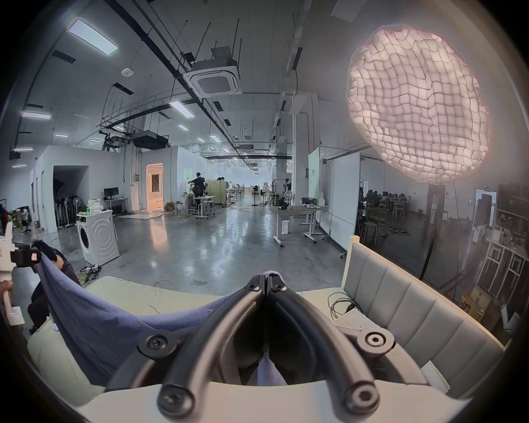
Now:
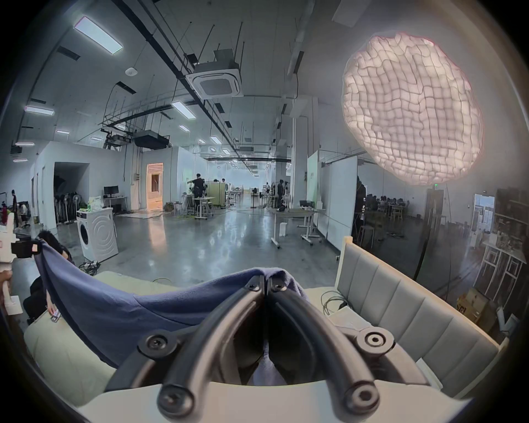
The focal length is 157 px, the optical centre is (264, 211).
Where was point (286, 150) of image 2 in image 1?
[286, 147]
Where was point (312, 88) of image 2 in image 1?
[312, 84]
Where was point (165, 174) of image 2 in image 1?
[165, 174]
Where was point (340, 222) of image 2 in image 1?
[343, 219]
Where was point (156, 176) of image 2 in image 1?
[156, 176]
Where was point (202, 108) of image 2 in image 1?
[201, 106]
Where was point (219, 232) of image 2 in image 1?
[221, 231]
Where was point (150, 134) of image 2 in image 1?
[149, 134]
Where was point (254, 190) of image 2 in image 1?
[255, 188]
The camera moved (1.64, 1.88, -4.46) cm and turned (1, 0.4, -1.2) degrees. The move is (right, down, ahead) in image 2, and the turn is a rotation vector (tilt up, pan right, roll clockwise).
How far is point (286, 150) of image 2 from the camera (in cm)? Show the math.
Same point in image 1: (286, 147)
Lens distortion: small
Without the rotation = (286, 147) rotated by (-1, -0.4, 1.2) degrees = (286, 151)
Disparity in y = 151 - 150 = 1 px, too small to triangulate
Depth by eye: about 679.8 cm
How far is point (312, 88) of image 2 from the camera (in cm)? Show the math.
Same point in image 1: (312, 84)
Lens distortion: too large to triangulate
Depth by eye: about 434.6 cm
